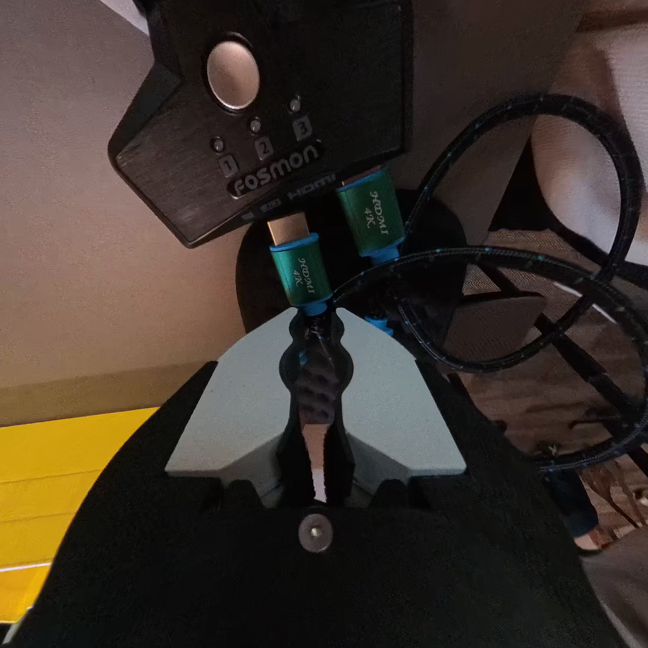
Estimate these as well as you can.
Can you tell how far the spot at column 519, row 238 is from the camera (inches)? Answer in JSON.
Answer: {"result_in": 11.8}
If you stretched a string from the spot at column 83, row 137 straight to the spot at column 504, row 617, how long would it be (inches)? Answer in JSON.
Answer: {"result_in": 7.1}
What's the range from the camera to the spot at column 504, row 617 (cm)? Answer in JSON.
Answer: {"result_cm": 4.0}
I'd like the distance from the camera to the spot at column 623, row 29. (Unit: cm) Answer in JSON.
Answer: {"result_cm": 11.0}
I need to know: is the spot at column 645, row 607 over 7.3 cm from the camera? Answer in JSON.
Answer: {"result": true}
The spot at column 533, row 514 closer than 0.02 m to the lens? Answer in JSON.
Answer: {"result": false}
